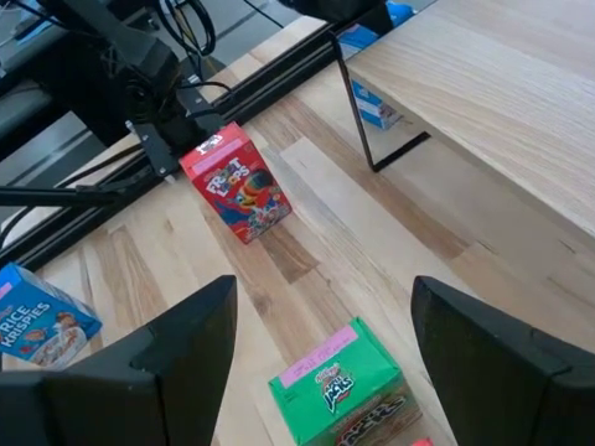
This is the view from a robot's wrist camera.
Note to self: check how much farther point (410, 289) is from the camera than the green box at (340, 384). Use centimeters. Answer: 14.8cm
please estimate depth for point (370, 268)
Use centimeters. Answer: 40.8cm
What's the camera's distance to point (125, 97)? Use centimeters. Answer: 52.5cm
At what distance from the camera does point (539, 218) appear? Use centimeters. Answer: 37.7cm
